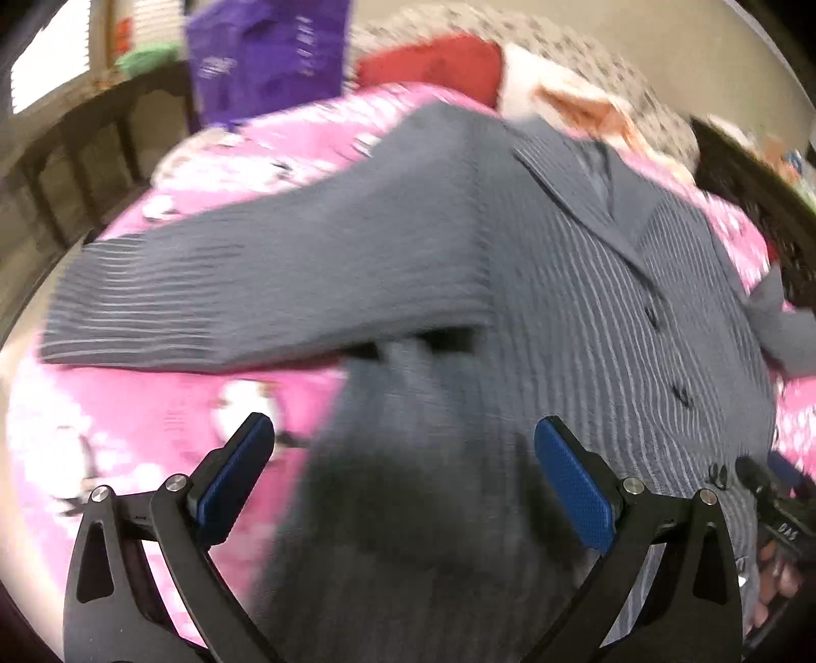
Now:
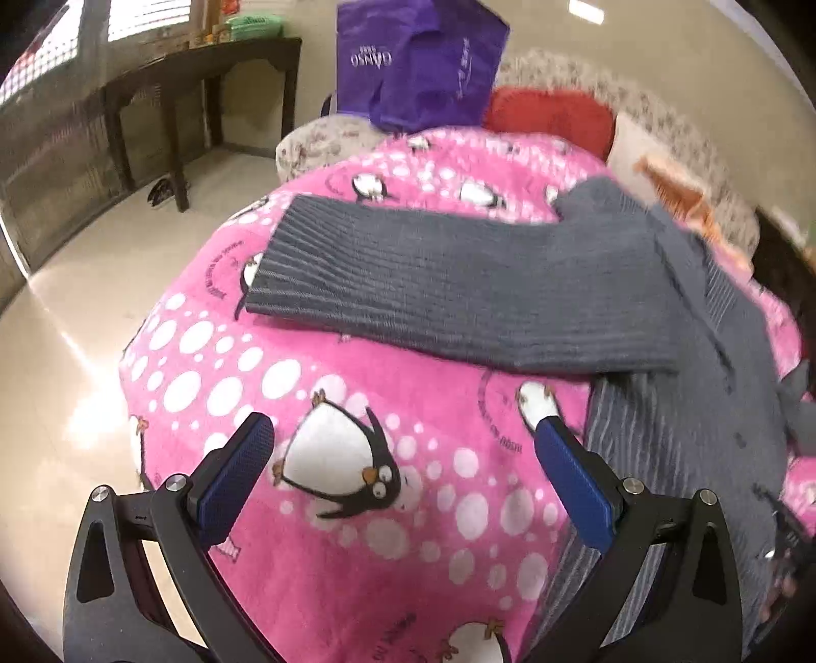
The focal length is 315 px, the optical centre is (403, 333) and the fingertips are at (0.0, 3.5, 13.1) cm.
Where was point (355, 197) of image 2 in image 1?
[146, 225]
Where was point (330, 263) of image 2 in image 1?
[83, 306]
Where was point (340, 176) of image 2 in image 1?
[139, 207]
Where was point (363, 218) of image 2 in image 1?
[133, 247]
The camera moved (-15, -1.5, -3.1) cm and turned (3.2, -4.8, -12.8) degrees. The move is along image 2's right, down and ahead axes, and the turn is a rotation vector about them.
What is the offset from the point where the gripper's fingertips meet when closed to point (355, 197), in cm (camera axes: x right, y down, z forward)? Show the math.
Match in image 1: (146, 225)
Lens distortion: too large to triangulate
Depth by eye ≈ 25.8 cm
Right of the camera ≈ -4.3 cm
Down from the camera ≈ -12.1 cm
From the fingertips = (right, down, depth) - fingertips = (-4.3, -12.1, 25.8) - (0.0, 3.5, 13.1) = (-4.3, -15.6, 12.7) cm
If I closed now, would that point be between the fingertips? no
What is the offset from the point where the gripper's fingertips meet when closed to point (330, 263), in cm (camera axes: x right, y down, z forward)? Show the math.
Match in image 1: (83, 306)
Lens distortion: too large to triangulate
Depth by eye ≈ 17.6 cm
Right of the camera ≈ -4.3 cm
Down from the camera ≈ -4.1 cm
From the fingertips = (right, down, depth) - fingertips = (-4.3, -4.1, 17.6) - (0.0, 3.5, 13.1) = (-4.3, -7.6, 4.5) cm
If I closed now, would that point be between the fingertips? no
